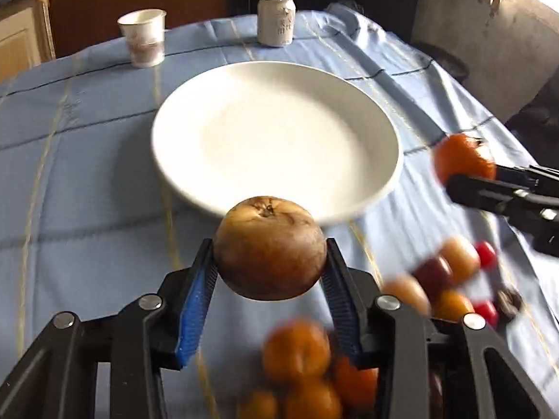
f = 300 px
Operator: Which is nearest the camera out of the white plate and the brownish round fruit?
Robot: Depth-wise, of the white plate and the brownish round fruit, the nearer is the brownish round fruit.
Operator: Give the 3D distance separating the white plate @ x=272, y=126 and the paper cup @ x=142, y=37.
Robot: The direct distance between the white plate and the paper cup works out to 26 centimetres.
Operator: Calculate the distance from the drink can @ x=276, y=18 to the blue tablecloth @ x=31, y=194.
Robot: In the real scene, the drink can and the blue tablecloth are separated by 45 centimetres, point to point.
Operator: Tell me if the brownish round fruit would slide into a 2 centimetres opening without touching the sides. (yes/no)
Robot: no
